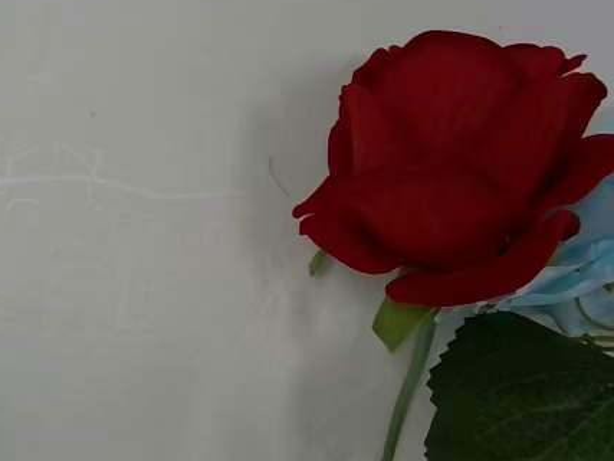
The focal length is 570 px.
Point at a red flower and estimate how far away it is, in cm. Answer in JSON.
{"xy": [470, 169], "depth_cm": 14.4}
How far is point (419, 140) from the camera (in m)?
0.150
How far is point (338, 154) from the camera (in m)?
0.187
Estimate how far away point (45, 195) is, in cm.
19.9
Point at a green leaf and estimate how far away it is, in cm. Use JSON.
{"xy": [524, 428], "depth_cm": 15.4}
